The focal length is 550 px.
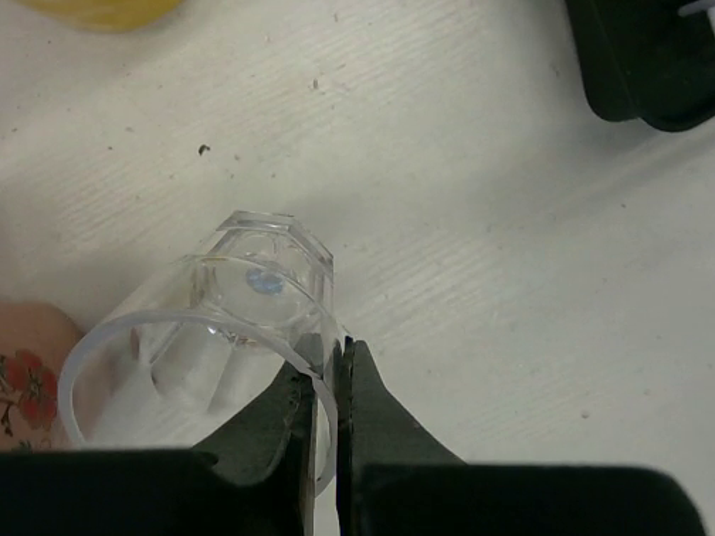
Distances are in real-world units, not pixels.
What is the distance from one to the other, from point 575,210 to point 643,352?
0.256 feet

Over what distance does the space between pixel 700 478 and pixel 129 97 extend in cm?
32.3

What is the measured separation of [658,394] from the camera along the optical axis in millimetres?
265

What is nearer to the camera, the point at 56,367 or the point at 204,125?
the point at 56,367

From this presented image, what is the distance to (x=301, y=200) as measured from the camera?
0.235 meters

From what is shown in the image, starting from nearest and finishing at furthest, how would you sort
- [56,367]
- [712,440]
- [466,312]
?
1. [56,367]
2. [466,312]
3. [712,440]

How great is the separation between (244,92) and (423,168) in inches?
3.14

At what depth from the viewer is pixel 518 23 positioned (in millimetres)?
229

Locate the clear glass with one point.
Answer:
[246, 319]

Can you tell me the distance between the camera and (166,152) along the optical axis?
0.748 feet

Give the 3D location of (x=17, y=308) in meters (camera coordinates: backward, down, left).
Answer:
(-0.204, 0.015, 0.126)

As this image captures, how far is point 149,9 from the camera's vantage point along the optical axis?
0.201 metres

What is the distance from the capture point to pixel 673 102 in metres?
0.201

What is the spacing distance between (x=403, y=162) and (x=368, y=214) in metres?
0.027

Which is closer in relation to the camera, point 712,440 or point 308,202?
point 308,202

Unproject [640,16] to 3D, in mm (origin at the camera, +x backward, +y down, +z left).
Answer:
(-194, -88, -99)

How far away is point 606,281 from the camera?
252 millimetres

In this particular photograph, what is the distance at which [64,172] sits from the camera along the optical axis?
0.226m
